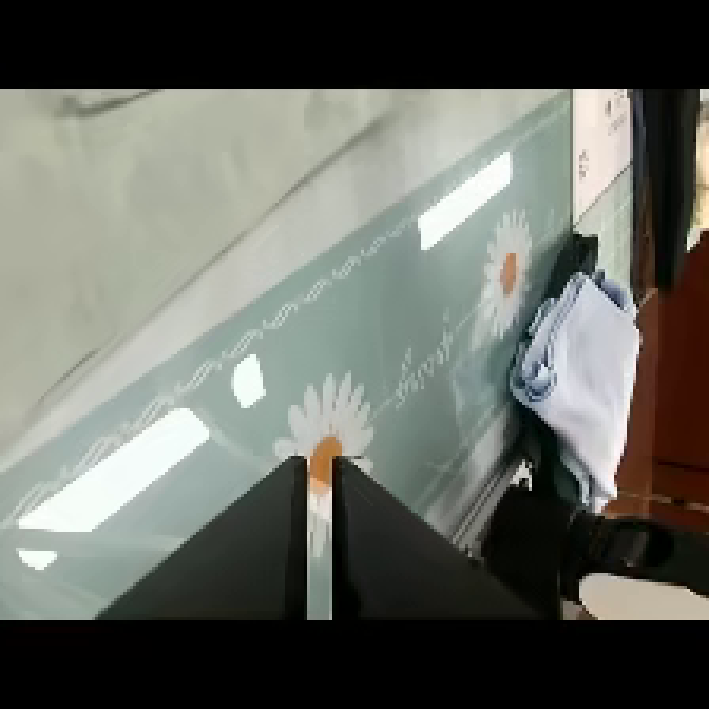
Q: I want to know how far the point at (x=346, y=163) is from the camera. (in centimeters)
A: 46.6 cm.
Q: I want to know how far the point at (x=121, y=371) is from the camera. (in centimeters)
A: 34.5 cm.
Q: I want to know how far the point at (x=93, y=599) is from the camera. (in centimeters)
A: 34.9 cm.
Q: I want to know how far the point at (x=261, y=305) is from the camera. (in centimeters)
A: 41.9 cm.
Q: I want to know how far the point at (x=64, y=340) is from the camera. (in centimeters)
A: 31.7 cm.
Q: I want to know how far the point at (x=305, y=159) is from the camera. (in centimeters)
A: 43.2 cm.
